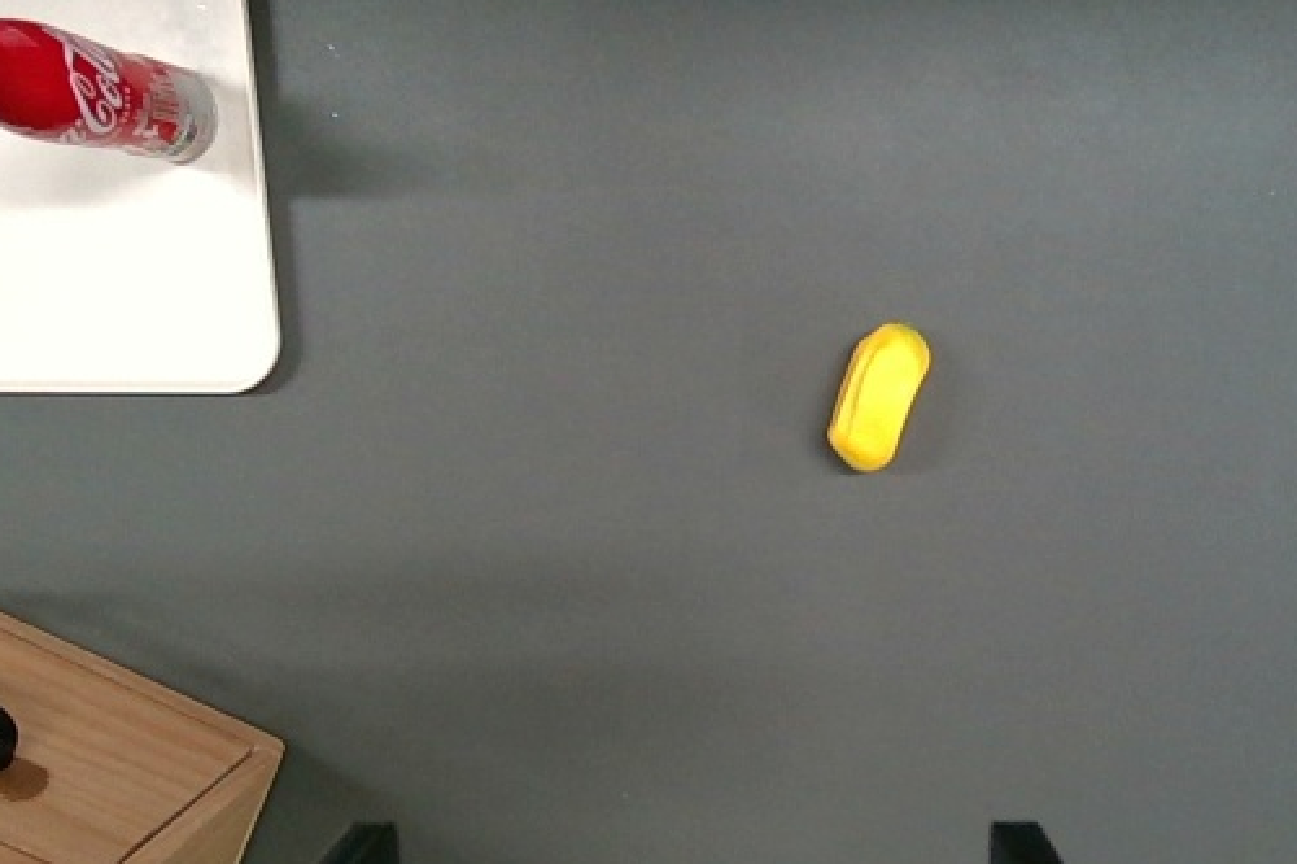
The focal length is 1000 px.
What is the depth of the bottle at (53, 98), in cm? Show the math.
True size ≈ 4.8 cm
Edges: (46, 137), (67, 33)
Size in the image = √((67 − 46)² + (137 − 33)²) = 106 px
Depth = focal length × true size / size in the image = 1000 × 4.8 / 106 = 45.3 cm
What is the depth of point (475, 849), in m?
0.666
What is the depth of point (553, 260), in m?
0.578
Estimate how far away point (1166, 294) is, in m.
0.571
